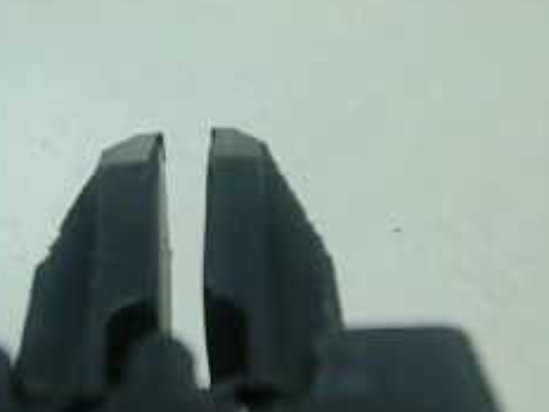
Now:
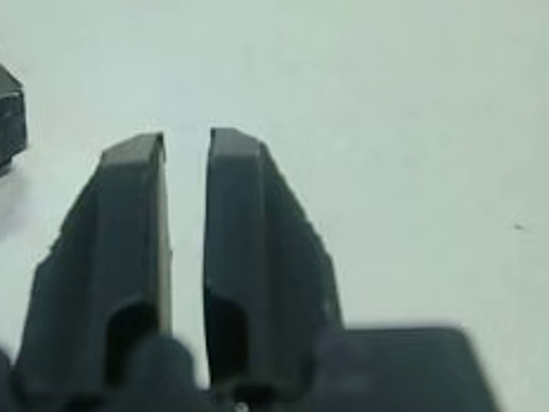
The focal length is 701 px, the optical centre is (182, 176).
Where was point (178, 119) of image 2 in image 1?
[79, 130]
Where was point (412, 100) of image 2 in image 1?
[305, 110]
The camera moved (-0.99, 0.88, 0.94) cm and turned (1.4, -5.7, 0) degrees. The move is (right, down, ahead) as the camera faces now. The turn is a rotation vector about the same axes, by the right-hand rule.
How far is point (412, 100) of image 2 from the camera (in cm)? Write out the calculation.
In image 1: (305, 110)
Lens distortion: small
With the camera's turn undone = (305, 110) rotated by (-1.4, 5.7, 0) degrees = (378, 126)
Parallax in x = 378 - 412 = -34 px
Pixels from centre = 378 - 182 = 196 px
Depth = (focal length × move right - pixels from centre × move ahead) / parallax = (701 × (-0.99) - 196 × 0.94) / (-34) = (-693.99 - 184.24) / (-34) = -878.23 / (-34) = 25.8 cm
